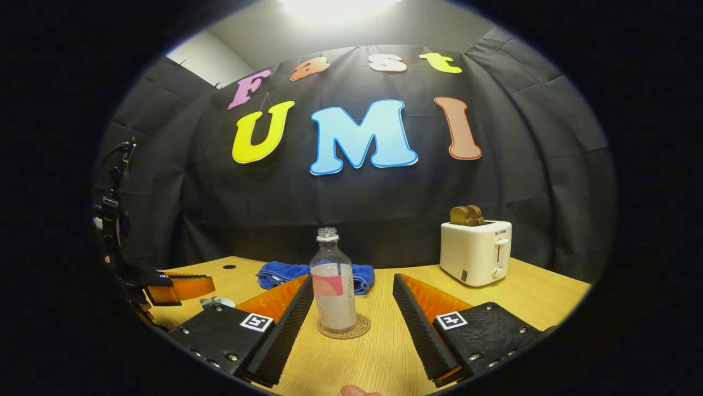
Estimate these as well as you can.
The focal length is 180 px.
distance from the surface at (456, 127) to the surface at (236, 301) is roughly 34.3in
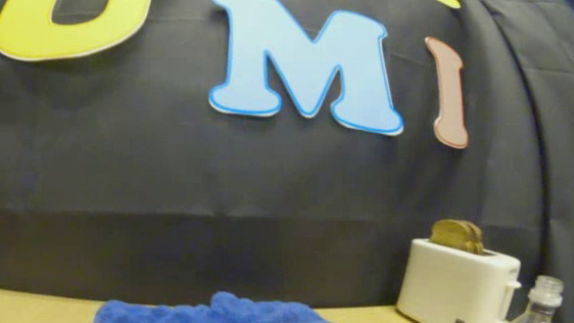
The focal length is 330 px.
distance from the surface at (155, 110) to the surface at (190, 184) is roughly 6.2in
